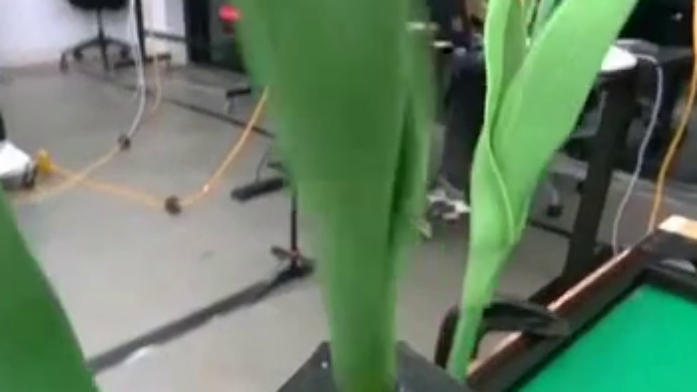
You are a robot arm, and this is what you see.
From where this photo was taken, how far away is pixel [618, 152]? 81.2 inches
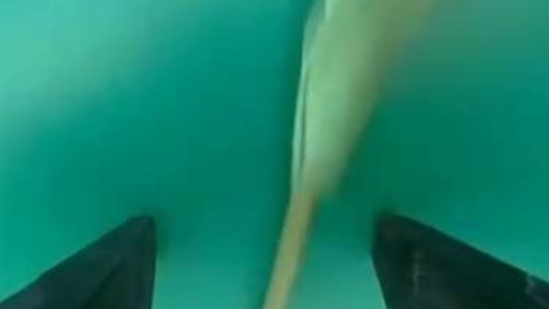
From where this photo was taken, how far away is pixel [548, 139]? 4.5 inches
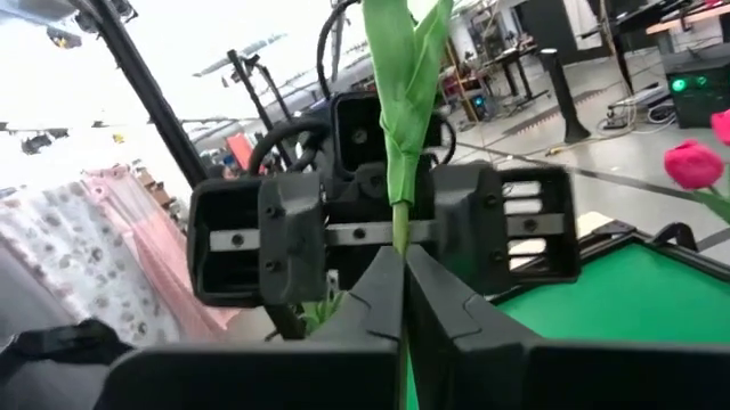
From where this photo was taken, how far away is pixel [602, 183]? 127.2 inches
